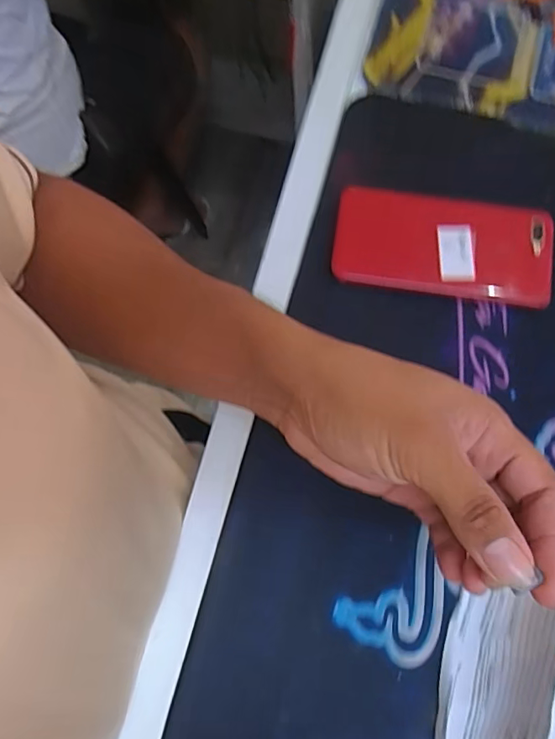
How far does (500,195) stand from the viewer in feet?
1.233

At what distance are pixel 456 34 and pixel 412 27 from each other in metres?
0.037

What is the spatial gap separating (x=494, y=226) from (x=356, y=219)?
98mm

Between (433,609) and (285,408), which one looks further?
(433,609)

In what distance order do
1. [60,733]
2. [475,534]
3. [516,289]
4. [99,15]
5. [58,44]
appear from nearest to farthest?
1. [475,534]
2. [60,733]
3. [516,289]
4. [58,44]
5. [99,15]

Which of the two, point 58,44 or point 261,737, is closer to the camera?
point 261,737

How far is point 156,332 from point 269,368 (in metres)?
0.076

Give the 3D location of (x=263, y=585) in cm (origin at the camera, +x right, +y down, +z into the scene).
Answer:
(-0.7, 13.7, 29.7)

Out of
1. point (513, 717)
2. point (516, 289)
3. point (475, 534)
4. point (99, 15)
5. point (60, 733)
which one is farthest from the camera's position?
point (99, 15)

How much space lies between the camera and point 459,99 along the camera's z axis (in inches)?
16.16

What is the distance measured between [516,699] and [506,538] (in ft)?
0.519

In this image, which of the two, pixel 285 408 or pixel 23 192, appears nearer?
pixel 285 408

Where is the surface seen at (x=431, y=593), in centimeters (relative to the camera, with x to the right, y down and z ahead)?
(9.8, 14.3, 28.7)

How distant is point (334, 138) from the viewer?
406mm

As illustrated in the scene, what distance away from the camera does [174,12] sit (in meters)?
1.087

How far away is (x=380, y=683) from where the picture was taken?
0.270 m

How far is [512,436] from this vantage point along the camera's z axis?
0.686ft

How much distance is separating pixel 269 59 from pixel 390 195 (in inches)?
35.22

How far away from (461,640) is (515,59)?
0.428 meters

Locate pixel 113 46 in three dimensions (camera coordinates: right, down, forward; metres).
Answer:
(-0.318, -0.637, 1.178)

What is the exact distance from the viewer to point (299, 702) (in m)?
0.271

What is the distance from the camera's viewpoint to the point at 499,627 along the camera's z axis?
0.271 metres

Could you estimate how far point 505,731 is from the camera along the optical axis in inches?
9.86
